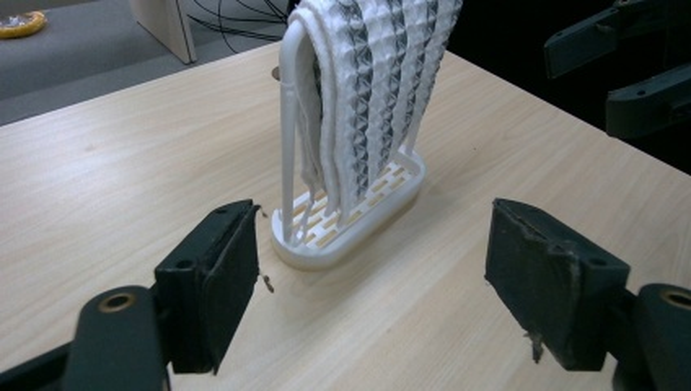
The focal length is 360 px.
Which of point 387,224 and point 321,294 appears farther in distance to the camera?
point 387,224

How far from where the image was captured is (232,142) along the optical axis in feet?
1.234

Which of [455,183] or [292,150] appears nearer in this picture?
[292,150]

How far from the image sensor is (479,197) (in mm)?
357

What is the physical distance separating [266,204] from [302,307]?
0.344 feet

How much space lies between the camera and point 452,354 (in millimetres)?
252

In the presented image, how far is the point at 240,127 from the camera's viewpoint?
1.292 ft

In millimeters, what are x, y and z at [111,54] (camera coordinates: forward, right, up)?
(1610, -1074, 649)

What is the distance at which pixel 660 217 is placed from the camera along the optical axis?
35.9 centimetres

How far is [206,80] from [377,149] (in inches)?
12.75

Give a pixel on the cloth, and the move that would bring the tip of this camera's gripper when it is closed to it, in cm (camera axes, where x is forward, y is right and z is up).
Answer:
(370,82), offset (6.5, 0.3, 6.5)

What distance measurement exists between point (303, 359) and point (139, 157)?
0.257 metres

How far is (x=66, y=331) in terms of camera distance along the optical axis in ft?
0.777

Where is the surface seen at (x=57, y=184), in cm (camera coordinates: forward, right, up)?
(31.7, -26.0, 1.0)

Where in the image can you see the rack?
(351, 224)

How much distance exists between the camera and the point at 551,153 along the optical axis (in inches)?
16.23

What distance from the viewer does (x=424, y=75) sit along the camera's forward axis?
24.2 centimetres

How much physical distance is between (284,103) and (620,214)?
36.6 cm

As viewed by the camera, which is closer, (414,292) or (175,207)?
(414,292)
